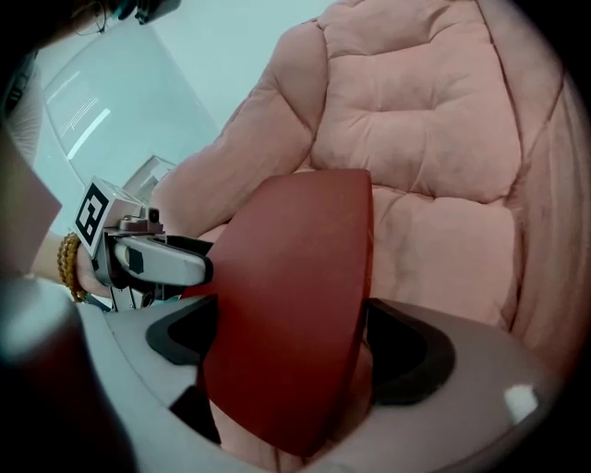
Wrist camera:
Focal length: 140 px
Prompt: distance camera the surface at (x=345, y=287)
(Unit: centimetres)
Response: Estimated at 9.6 centimetres.

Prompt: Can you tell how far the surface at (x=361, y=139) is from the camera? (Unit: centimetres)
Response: I'd estimate 21.0 centimetres.

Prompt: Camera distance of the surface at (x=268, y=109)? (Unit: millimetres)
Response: 248 millimetres or so.

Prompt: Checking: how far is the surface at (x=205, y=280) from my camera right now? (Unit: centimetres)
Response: 9.0 centimetres from the camera.

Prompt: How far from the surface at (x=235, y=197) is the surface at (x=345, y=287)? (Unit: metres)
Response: Somewhere around 0.246 metres.

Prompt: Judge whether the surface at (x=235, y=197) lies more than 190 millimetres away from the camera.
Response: Yes

